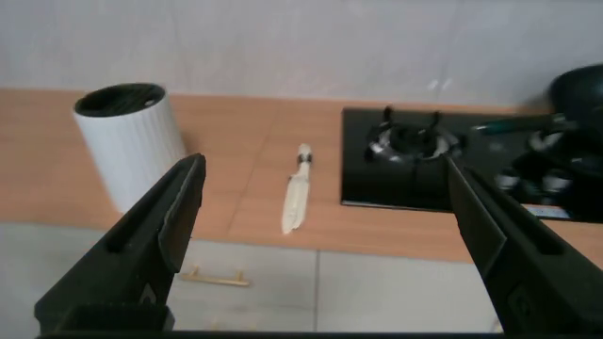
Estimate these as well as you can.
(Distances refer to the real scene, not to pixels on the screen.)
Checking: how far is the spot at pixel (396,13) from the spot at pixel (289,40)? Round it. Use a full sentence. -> The 3D distance between the spot at pixel (396,13) and the spot at pixel (289,40) comes to 0.30 m.
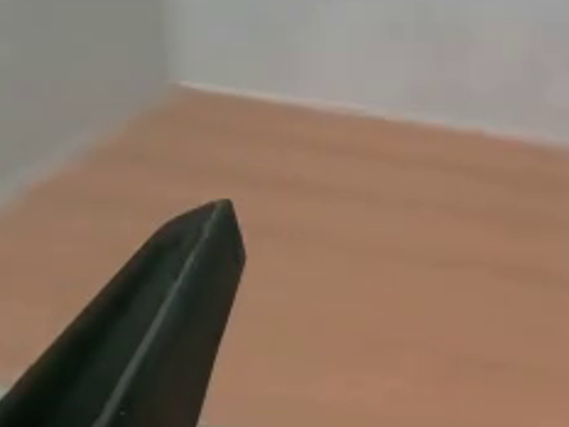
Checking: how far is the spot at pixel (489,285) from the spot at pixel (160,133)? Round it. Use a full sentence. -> The 3D distance between the spot at pixel (489,285) and the spot at pixel (160,133) comes to 0.48 m.
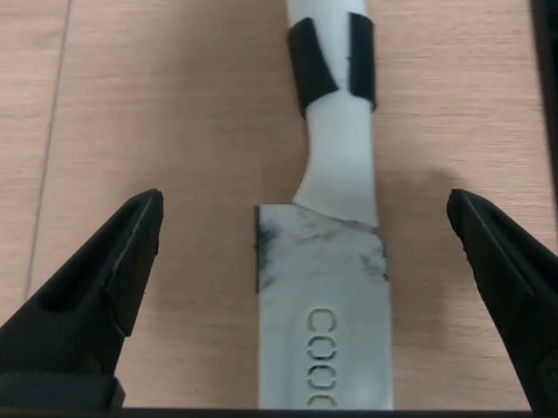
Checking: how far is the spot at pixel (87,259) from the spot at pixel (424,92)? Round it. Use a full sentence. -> The 3D distance between the spot at pixel (87,259) and the spot at pixel (424,92) comes to 0.15 m.
